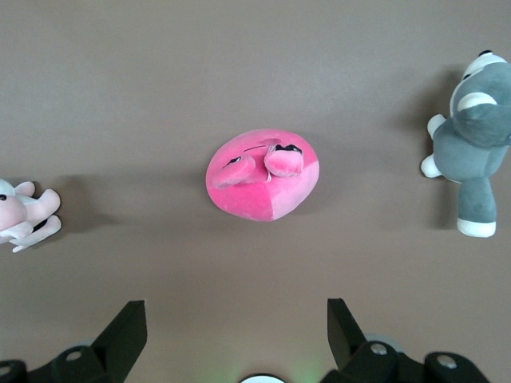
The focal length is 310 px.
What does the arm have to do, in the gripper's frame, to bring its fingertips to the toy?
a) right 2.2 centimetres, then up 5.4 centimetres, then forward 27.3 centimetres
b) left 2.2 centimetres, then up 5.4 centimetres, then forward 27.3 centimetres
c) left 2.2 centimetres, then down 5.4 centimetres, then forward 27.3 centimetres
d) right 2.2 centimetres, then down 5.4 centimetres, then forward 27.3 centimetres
a) right 2.2 centimetres, then up 5.4 centimetres, then forward 27.3 centimetres

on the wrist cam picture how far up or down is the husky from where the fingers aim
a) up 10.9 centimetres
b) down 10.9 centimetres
a) up 10.9 centimetres

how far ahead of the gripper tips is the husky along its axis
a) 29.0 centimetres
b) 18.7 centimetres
a) 29.0 centimetres

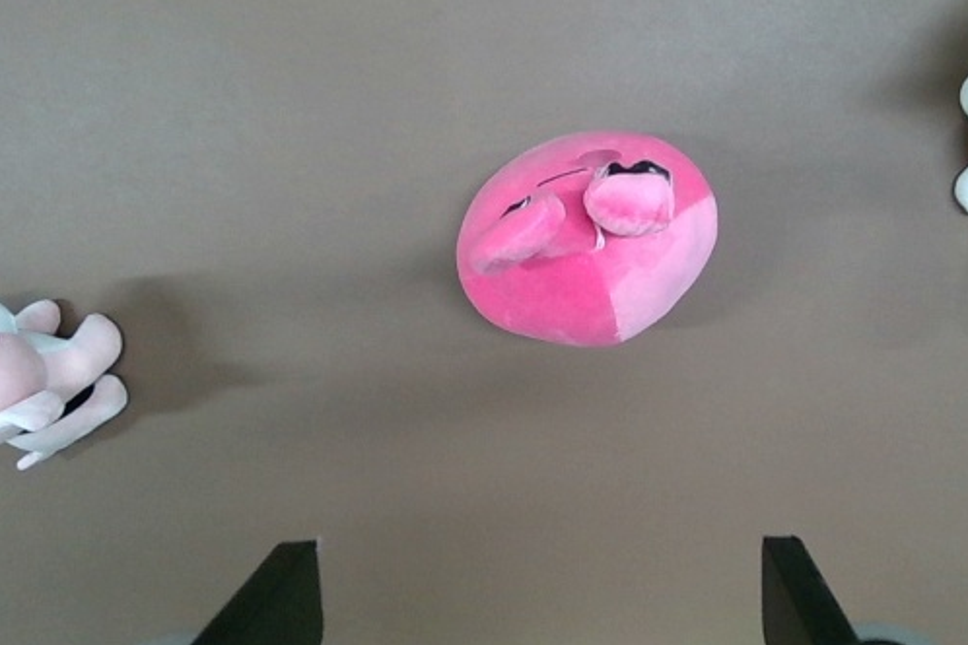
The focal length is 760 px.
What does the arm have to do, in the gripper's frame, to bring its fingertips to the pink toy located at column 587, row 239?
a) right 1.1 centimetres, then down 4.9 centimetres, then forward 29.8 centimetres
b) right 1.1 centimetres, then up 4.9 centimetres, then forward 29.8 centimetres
b) right 1.1 centimetres, then up 4.9 centimetres, then forward 29.8 centimetres

